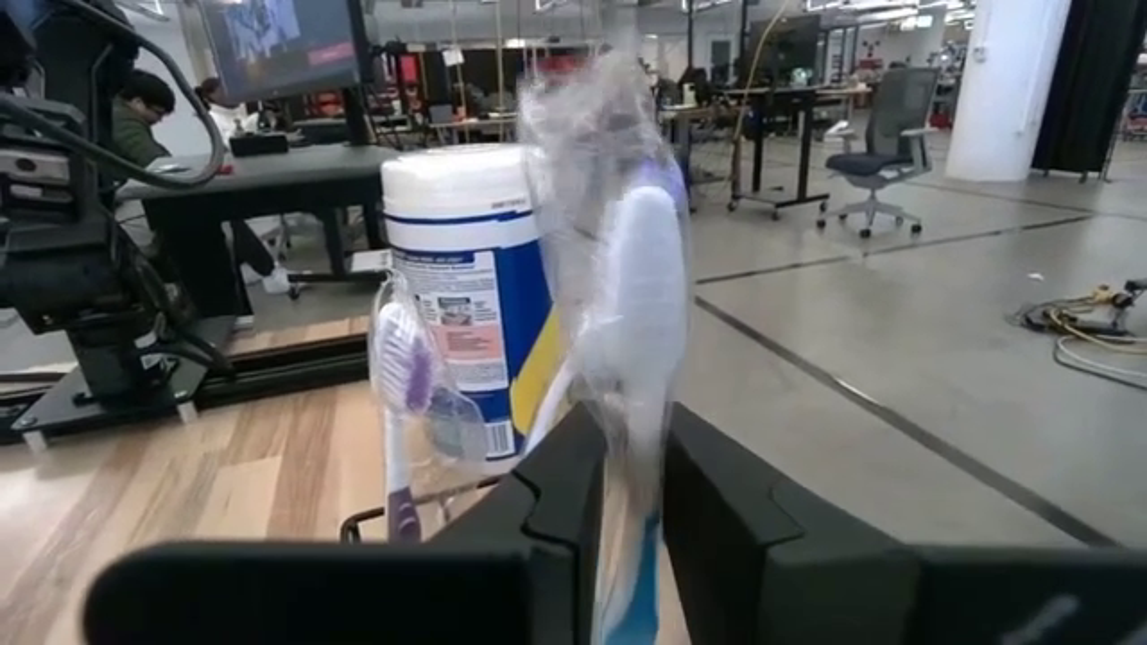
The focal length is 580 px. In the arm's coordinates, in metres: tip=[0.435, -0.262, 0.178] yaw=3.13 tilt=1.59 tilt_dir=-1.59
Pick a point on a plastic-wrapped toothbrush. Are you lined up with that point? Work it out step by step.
Plastic-wrapped toothbrush: pixel (617, 269)
Going straight down, the gripper lands at: (630, 422)
Error right in the image ≈ -0.002 m
Error up in the image ≈ -0.010 m, ignoring height (the point only appears above the landing spot because of the viewpoint)
Image right, in the arm's axes = (cos(yaw), sin(yaw)) = (cos(3.13), sin(3.13)) = (-1.000, 0.012)
Image up, in the arm's axes = (-sin(yaw), cos(yaw)) = (-0.012, -1.000)
Move = error right × image right + error up × image up = -0.002 × (-1.000, 0.012) + (-0.010) × (-0.012, -1.000) = (0.002, 0.010) m
New position = tip + move = (0.435, -0.262) + (0.002, 0.010) = (0.437, -0.252) m
Distance to move = √(0.002² + 0.010²) = 0.010 m
Lined up (within 0.02 m)? 0.010 < 0.02, so yes
